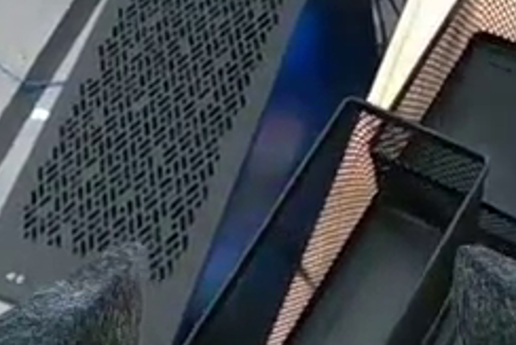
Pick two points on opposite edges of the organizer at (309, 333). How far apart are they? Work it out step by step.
Actual size: about 12.1 cm
Edges: (268, 219), (429, 324)
Size in pixels = sqrt((429 - 268)^2 + (324 - 219)^2) = 192 px
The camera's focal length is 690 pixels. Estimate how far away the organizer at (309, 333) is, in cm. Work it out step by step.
Distance from the camera = focal length * actual size / size in pixels = 690 * 12.1 / 192 = 43.5 cm
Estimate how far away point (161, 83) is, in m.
0.748
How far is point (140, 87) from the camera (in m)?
0.754
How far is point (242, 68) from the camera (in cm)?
73.0
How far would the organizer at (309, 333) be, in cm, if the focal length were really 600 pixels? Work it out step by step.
Distance from the camera = focal length * actual size / size in pixels = 600 * 12.1 / 192 = 37.8 cm
